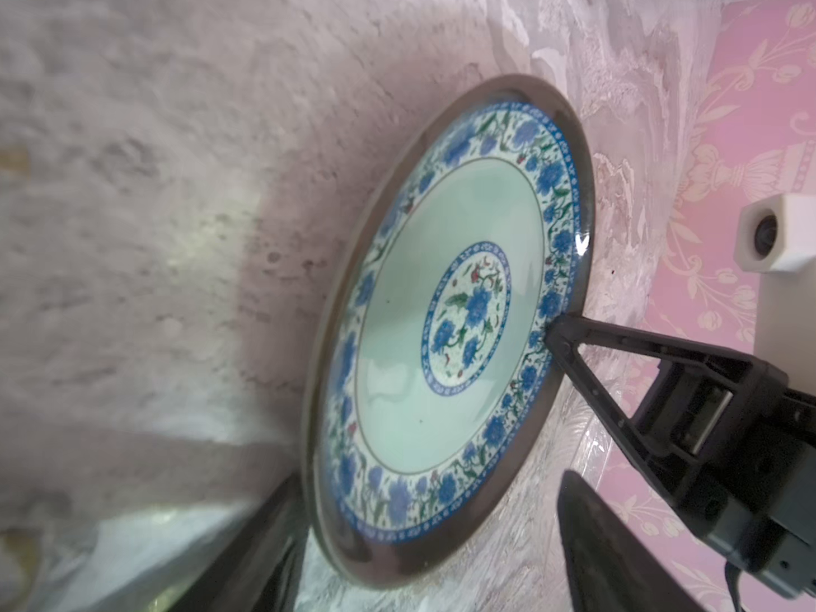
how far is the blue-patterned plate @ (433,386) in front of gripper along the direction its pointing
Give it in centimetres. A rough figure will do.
4

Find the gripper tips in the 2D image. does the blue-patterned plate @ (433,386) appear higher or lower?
higher

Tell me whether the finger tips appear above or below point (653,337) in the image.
below

